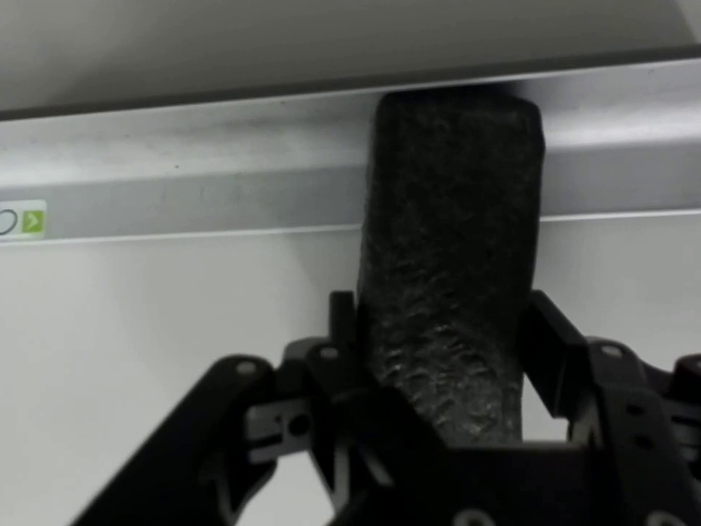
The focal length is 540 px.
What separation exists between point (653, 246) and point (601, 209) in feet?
0.069

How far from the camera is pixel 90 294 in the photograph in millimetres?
219

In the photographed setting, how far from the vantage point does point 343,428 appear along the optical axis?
9.8 cm

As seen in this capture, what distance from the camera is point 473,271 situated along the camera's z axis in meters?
0.150

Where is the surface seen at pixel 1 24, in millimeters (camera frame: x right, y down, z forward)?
(-161, -110, 243)

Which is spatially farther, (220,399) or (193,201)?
(193,201)

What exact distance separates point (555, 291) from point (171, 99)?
5.55 inches

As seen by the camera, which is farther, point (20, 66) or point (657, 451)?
point (20, 66)

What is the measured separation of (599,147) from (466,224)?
0.236 ft

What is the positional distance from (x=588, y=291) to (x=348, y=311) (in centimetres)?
9.1

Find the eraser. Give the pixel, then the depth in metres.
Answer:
(453, 196), 0.151 metres

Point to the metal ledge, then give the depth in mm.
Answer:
[157, 190], 213 mm

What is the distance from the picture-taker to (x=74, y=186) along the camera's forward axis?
21.8 centimetres

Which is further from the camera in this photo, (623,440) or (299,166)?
(299,166)

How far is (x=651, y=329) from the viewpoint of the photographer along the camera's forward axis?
0.182 m

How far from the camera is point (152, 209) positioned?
21.2 cm

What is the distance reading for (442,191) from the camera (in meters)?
0.151

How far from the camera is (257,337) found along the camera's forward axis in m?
0.205

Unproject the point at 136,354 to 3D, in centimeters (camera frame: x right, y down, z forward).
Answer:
(-8.6, 3.7, 21.3)
